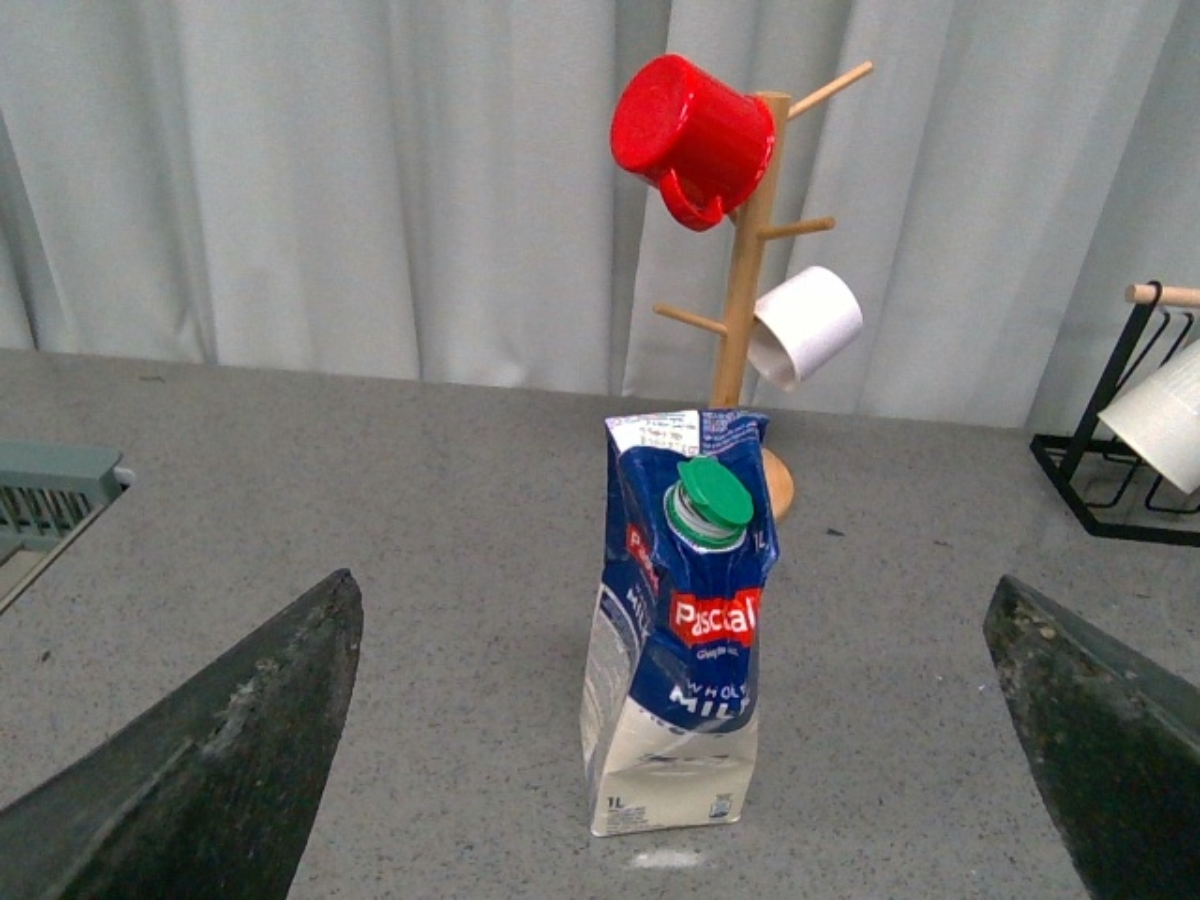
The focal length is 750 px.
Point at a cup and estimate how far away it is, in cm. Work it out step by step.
Position in the image: (810, 317)
Edge pixels: (752, 365), (845, 286)
Size in the image = sqrt((845 - 752)^2 + (365 - 286)^2) = 122 px
Actual size ≈ 8.8 cm
Distance from the camera = focal length * actual size / size in the image = 750 * 8.8 / 122 = 54.1 cm
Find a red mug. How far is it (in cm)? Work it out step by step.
Position in the image: (694, 135)
Edge pixels: (618, 105), (758, 181)
Size in the image = sqrt((758 - 618)^2 + (181 - 105)^2) = 159 px
Actual size ≈ 9.2 cm
Distance from the camera = focal length * actual size / size in the image = 750 * 9.2 / 159 = 43.4 cm
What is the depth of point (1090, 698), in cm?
8.1
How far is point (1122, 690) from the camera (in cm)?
7.7
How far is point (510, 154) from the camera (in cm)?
61.6
